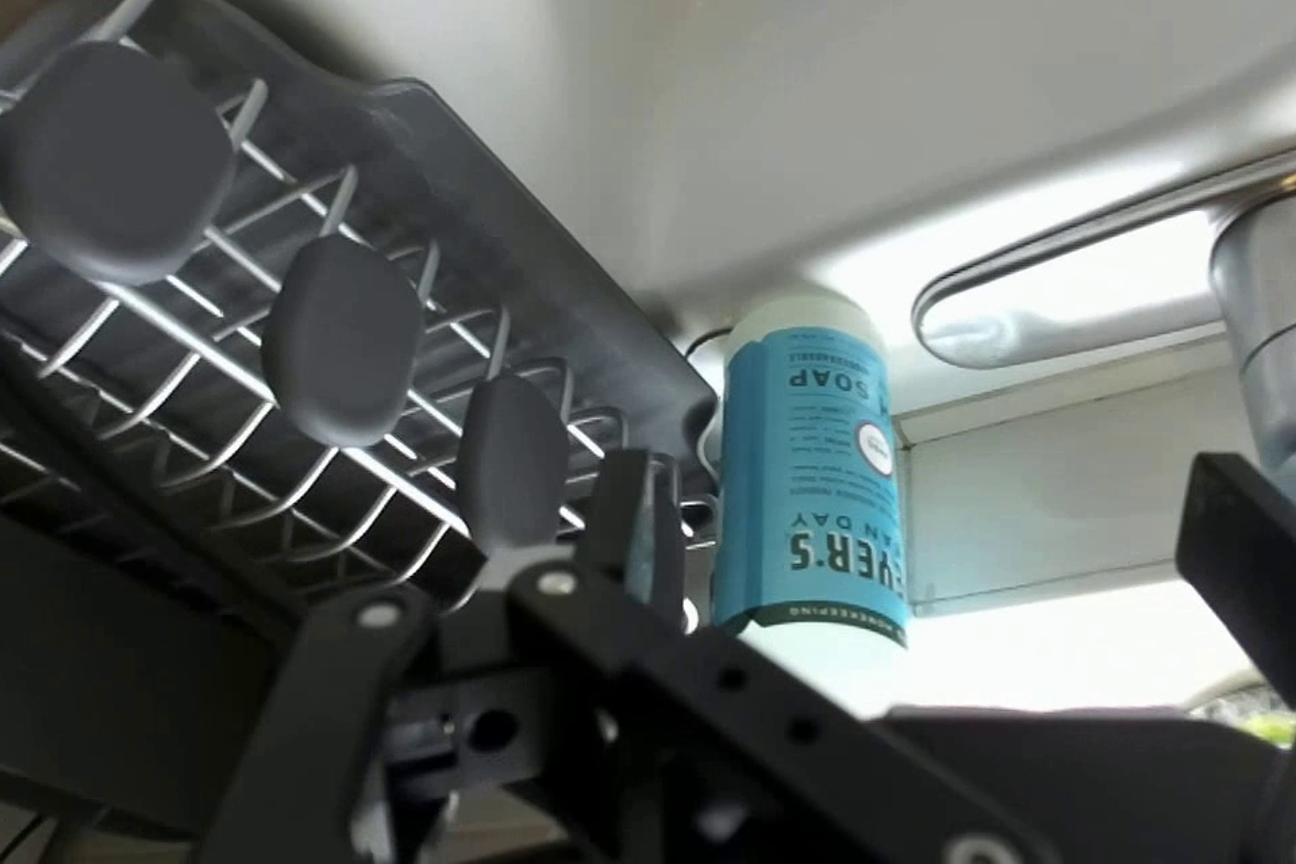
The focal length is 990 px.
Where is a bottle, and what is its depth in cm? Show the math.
Position in the image: (811, 541)
Opposite edges: (721, 500), (899, 507)
Size in pixels = √((899 - 721)² + (507 - 500)²) = 178 px
Physical size ≈ 5.7 cm
Distance = focal length · physical size / size in pixels = 990 · 5.7 / 178 = 31.7 cm
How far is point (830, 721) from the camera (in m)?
0.086
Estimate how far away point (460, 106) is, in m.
0.312
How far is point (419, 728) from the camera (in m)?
0.107
